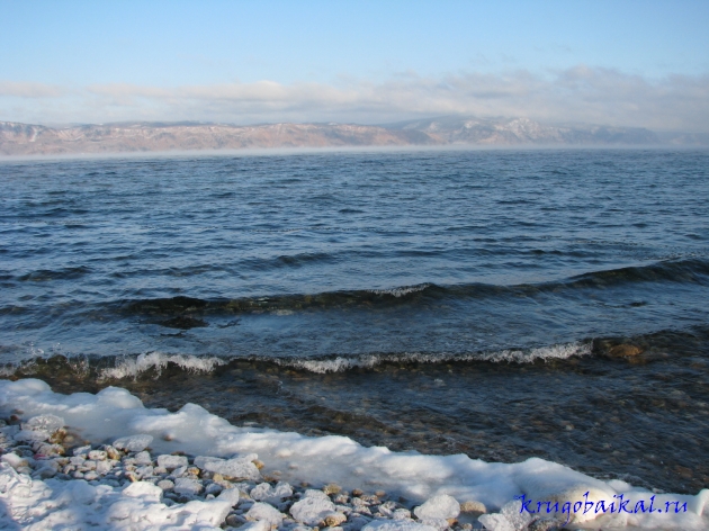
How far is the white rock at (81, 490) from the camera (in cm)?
454.3
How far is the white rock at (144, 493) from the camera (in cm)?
456.2
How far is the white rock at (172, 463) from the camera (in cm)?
533.4
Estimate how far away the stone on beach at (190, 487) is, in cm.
481.8
